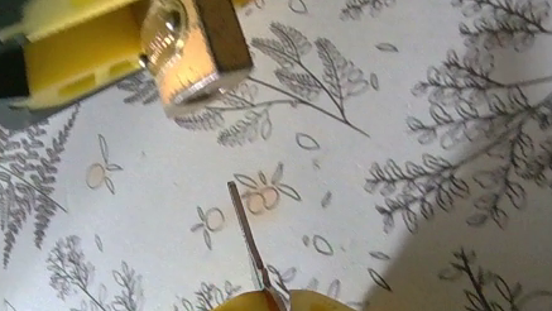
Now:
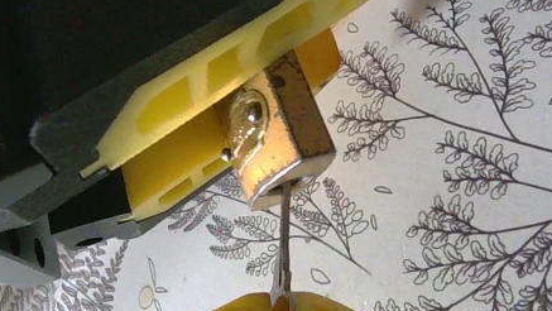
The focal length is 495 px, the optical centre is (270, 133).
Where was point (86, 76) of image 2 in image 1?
moved
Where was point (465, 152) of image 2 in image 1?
[487, 3]
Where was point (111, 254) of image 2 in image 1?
[53, 134]
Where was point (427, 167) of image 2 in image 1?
[441, 21]
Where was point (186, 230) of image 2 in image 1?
[146, 102]
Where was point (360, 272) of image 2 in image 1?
[356, 135]
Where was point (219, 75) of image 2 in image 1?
moved
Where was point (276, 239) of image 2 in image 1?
[255, 105]
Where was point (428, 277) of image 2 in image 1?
[436, 135]
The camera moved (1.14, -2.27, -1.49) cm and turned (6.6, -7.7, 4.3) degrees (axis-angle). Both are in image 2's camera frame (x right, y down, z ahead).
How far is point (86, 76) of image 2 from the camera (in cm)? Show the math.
In image 1: it moved, so can't triangulate
Depth by eye ≈ 5.9 cm
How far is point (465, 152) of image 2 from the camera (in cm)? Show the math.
In image 1: (487, 3)
Lens distortion: small
With the camera's turn undone = (487, 3) rotated by (-6.6, 7.7, -4.3) degrees = (556, 37)
Disparity in y = 37 - 152 = -115 px
Pixels from centre = 37 - 133 = -96 px
Depth = (focal length * move down - pixels from centre * move ahead) / disparity = (495 * (-2.27) - (-96) * (-1.49)) / (-115) = (-1123.65 - 143.04) / (-115) = -1266.69 / (-115) = 11.0 cm
